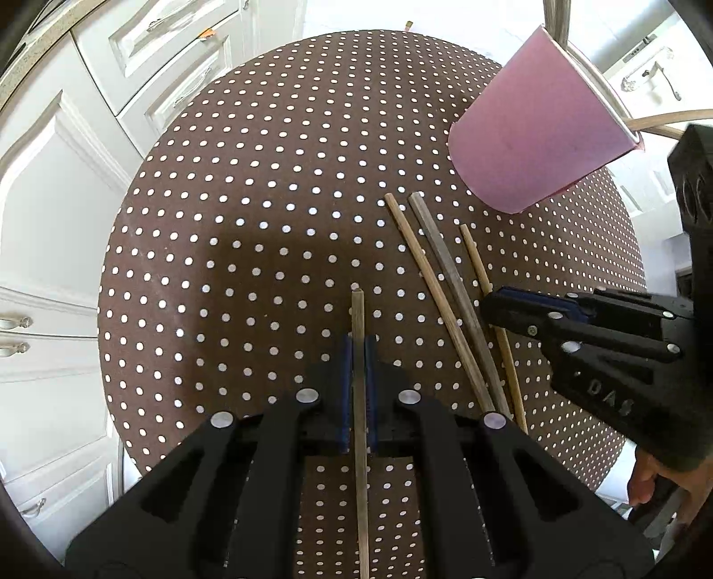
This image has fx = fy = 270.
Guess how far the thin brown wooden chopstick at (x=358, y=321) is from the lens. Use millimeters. 124
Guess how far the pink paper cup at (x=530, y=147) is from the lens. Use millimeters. 108
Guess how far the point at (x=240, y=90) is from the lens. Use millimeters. 139
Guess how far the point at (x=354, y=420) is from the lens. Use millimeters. 116
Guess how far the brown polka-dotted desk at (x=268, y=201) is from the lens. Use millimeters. 130
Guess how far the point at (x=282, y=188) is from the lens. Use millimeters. 132
